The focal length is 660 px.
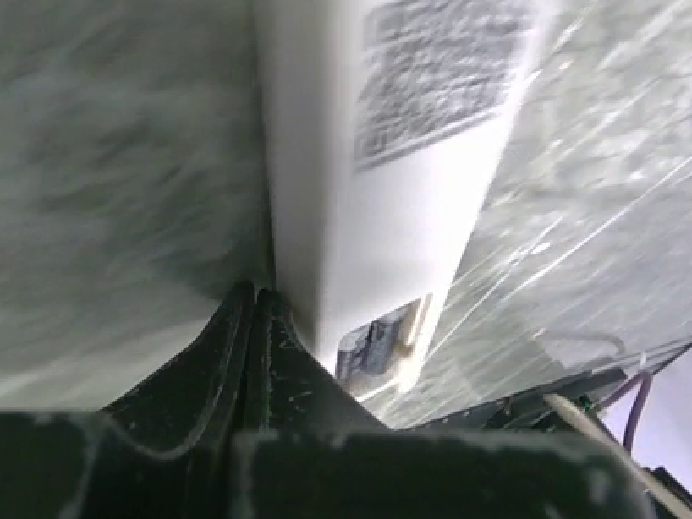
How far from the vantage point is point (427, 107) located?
0.093 metres

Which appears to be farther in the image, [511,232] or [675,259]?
[675,259]

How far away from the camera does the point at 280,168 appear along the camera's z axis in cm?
10.8

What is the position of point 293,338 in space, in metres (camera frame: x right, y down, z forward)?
(-0.009, 0.013, 0.110)

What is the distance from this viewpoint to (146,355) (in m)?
0.149

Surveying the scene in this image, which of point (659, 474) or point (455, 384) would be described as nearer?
point (455, 384)

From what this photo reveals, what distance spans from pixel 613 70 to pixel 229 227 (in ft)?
0.326

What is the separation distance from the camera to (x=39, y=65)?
0.255 feet

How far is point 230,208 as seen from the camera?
12.2cm

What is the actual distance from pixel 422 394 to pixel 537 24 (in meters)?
0.236

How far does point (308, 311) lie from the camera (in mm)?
132

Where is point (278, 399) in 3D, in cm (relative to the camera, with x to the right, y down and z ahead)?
(-0.9, 1.8, 8.4)

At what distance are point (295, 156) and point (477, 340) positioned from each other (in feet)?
0.660

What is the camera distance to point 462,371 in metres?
0.310

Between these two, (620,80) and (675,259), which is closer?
(620,80)

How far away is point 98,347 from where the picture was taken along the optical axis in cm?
13.4

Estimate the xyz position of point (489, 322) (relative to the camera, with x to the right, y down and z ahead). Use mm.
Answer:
(56, 24, 271)

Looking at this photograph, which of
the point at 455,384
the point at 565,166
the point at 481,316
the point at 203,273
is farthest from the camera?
the point at 455,384

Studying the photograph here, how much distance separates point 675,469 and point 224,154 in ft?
2.532

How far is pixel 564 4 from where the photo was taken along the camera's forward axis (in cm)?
12.8

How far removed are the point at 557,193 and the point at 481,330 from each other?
8.7cm

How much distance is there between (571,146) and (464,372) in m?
0.157

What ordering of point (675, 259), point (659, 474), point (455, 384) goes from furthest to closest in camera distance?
point (659, 474) → point (675, 259) → point (455, 384)
